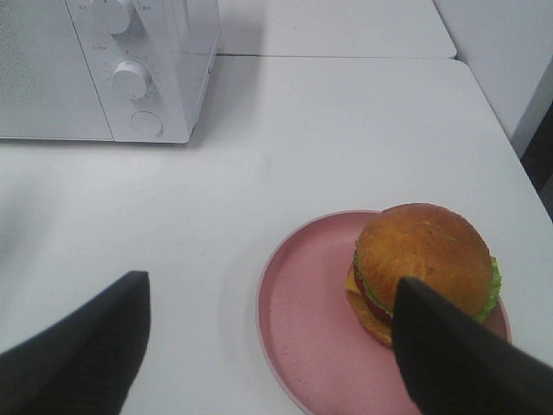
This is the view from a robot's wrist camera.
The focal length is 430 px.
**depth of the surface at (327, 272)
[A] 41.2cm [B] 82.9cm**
A

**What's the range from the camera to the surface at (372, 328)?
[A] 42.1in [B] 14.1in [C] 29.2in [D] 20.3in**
B

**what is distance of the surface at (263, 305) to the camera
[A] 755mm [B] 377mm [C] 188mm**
B

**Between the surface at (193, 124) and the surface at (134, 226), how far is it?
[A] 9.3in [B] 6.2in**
B

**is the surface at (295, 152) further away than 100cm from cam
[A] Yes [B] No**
B

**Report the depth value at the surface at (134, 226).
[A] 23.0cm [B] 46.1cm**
B

